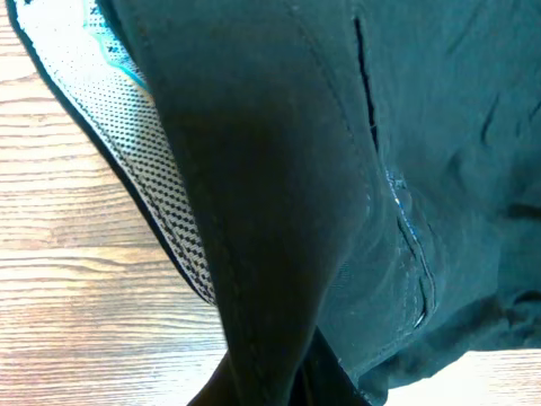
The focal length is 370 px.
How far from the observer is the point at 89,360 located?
25.9cm

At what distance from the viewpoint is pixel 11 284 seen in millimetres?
250

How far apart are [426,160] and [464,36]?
8.3 centimetres

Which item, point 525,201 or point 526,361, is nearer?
point 525,201

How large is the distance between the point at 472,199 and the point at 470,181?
1.3 centimetres

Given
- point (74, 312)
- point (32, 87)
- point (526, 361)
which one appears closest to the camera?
point (32, 87)

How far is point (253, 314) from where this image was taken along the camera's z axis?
0.081 m

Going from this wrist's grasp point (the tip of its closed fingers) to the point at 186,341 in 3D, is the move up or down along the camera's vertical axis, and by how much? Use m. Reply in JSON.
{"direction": "down", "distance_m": 0.064}

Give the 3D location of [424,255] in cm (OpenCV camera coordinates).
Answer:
(10.6, 3.6, 24.7)

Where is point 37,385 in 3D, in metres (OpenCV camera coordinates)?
(-0.163, 0.128, 0.260)

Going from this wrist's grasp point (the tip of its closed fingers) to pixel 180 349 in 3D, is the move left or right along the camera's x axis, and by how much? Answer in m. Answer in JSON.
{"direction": "left", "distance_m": 0.066}

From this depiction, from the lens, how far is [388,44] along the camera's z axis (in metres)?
0.227

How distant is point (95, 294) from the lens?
0.253 meters

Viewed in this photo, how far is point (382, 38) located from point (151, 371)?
0.900 feet

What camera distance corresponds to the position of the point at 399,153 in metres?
0.240

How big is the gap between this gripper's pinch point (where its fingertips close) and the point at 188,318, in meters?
0.181

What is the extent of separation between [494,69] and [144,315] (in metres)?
0.291

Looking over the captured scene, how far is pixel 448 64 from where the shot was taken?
23.5cm

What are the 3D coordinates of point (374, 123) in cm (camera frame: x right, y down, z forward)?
(6.6, -5.0, 22.9)

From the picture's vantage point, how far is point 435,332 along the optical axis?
261mm

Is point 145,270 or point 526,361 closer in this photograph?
point 145,270

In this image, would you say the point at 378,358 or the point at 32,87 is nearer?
the point at 32,87

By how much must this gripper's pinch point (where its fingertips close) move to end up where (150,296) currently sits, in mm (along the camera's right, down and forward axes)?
(-85, 30, 160)

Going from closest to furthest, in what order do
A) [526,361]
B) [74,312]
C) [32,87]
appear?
1. [32,87]
2. [74,312]
3. [526,361]

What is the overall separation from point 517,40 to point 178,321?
29.9 cm

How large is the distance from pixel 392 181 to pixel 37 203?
0.233m

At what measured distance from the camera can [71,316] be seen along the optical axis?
25.5 centimetres
